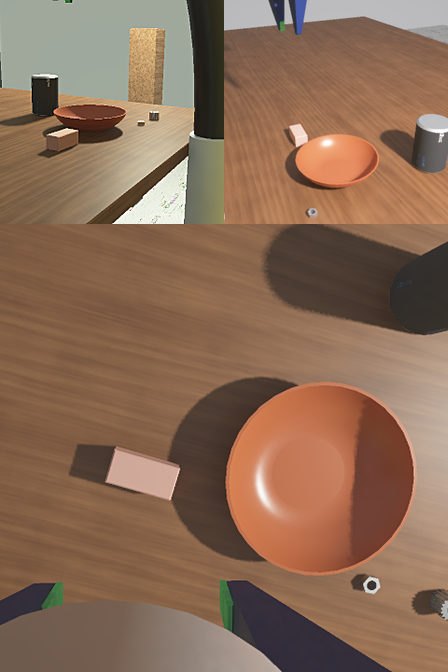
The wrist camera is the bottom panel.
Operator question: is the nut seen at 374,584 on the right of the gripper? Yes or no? Yes.
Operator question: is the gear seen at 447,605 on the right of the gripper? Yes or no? Yes.
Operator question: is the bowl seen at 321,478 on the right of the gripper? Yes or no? Yes.
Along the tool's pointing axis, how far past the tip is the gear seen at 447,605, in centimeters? About 26.8 centimeters.
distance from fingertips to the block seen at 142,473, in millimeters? About 246 millimeters.
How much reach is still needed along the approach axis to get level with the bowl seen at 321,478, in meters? About 0.278 meters.
